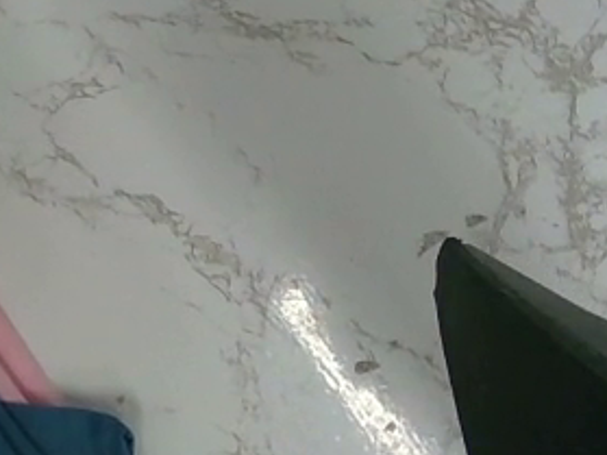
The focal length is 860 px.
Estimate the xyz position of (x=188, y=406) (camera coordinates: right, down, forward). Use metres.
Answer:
(-0.053, 0.081, 0.395)

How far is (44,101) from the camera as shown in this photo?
0.39 meters

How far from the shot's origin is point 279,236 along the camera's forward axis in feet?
1.27

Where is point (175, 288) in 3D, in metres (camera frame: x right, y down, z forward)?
(-0.059, 0.028, 0.391)

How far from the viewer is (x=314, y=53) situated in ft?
1.24

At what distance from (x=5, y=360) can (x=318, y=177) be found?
168 millimetres

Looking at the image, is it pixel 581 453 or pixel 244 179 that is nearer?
pixel 581 453

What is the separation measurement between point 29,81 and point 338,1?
0.487 feet

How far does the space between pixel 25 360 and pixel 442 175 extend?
20.9 cm

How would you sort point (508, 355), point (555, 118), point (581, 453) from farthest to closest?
point (555, 118) > point (508, 355) > point (581, 453)

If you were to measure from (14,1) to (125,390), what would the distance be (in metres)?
0.19

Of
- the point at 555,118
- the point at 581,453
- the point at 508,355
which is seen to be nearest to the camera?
the point at 581,453

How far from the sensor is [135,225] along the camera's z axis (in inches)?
15.34

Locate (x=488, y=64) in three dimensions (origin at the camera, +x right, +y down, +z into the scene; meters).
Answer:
(0.079, -0.071, 0.375)

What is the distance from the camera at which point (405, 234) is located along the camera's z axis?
0.38 m

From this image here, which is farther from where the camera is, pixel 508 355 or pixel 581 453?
pixel 508 355

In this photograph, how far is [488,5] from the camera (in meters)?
0.37

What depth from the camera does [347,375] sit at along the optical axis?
389 millimetres

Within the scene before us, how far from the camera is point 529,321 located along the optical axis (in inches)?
4.39

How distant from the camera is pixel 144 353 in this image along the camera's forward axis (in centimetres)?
39.4

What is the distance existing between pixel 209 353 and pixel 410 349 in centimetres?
8.9

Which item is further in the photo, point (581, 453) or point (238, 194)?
point (238, 194)

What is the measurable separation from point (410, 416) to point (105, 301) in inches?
5.73
